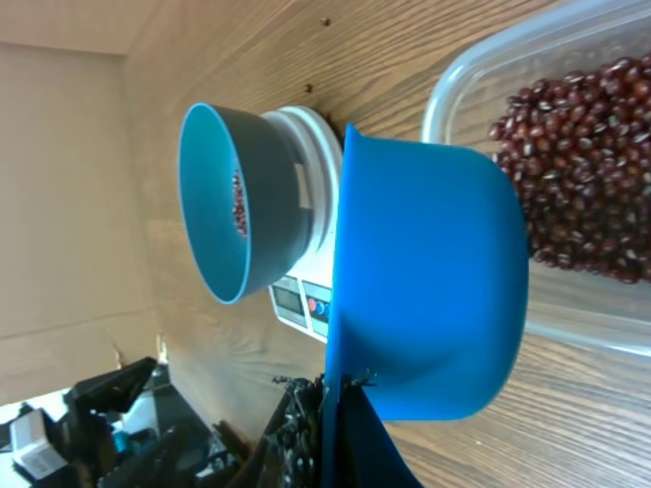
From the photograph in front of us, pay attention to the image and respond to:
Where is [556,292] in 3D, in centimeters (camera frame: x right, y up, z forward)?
(12.4, -2.6, 23.2)

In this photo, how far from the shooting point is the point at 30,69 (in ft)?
2.995

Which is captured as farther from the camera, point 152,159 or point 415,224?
point 152,159

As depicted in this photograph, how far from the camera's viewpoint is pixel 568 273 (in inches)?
8.80

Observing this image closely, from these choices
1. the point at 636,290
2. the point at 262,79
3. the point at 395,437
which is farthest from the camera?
the point at 262,79

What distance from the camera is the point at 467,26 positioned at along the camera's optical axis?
0.252m

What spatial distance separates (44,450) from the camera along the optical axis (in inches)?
14.21

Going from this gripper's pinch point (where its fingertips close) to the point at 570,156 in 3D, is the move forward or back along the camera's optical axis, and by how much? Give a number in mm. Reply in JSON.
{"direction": "forward", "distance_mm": 88}

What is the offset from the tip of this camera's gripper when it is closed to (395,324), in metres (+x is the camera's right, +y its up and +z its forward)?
(0.014, 0.016, 0.008)

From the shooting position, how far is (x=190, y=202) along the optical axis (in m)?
0.437

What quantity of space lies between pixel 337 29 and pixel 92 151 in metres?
0.855

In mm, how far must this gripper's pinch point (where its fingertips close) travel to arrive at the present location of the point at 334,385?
13

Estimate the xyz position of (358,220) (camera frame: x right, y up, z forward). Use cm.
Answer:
(0.8, 0.6, 10.5)

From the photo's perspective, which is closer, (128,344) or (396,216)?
(396,216)

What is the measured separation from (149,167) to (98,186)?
6.29 inches

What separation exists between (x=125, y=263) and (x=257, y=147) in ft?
2.945

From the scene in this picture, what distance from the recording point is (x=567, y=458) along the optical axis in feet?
0.798

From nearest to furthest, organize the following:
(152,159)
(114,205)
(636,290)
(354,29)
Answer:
(636,290) → (354,29) → (152,159) → (114,205)

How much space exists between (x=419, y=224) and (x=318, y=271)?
0.288 metres

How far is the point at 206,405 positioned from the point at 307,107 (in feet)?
2.254

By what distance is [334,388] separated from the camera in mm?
83

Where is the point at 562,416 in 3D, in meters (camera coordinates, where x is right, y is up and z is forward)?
(0.133, -0.097, 0.242)

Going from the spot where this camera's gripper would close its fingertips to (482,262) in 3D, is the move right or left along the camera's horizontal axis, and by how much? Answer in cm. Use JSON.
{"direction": "right", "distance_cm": 3.6}

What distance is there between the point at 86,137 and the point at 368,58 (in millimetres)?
888

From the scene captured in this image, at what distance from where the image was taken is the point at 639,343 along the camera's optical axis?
0.202m

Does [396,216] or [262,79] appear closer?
[396,216]

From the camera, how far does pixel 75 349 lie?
1041 mm
